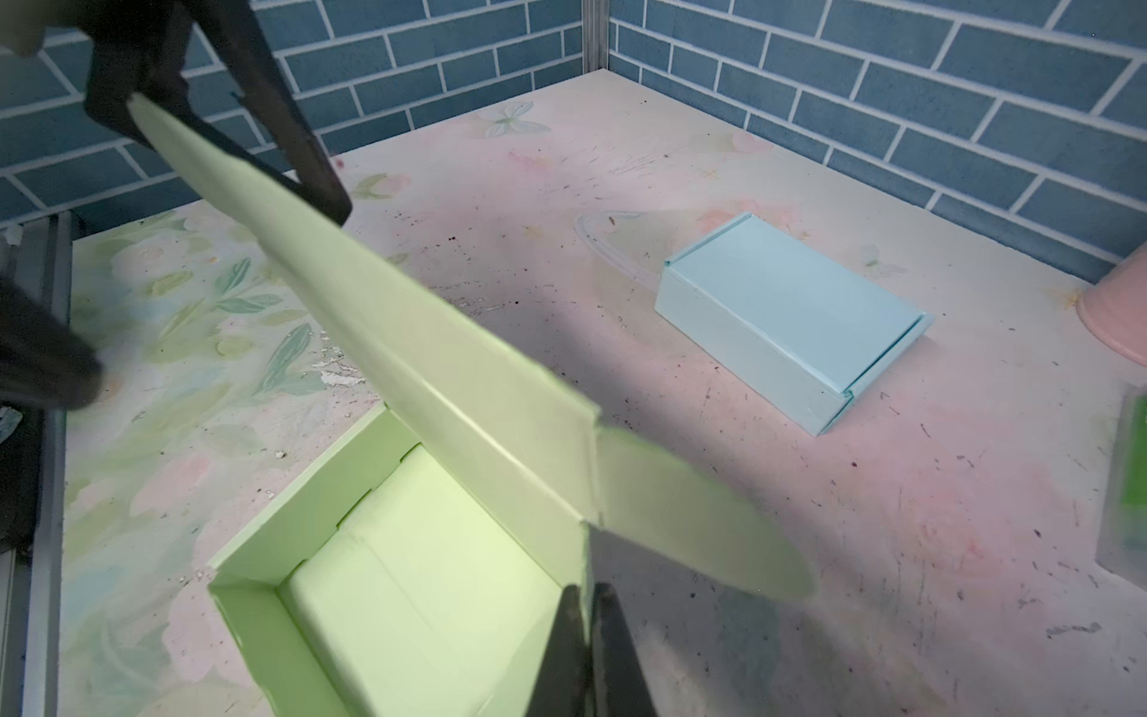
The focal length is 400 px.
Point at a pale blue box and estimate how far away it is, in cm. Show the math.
Pixel: (794, 322)
Edge pixels: (700, 241), (875, 378)
Apparent size = √((875 − 700)² + (378 − 241)²) = 222 px
Physical size ≈ 15.2 cm
Depth = focal length × physical size ÷ apparent size = 400 × 15.2 ÷ 222 = 27.4 cm
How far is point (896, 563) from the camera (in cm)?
22.2
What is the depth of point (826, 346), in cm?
25.7
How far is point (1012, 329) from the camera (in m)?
0.321
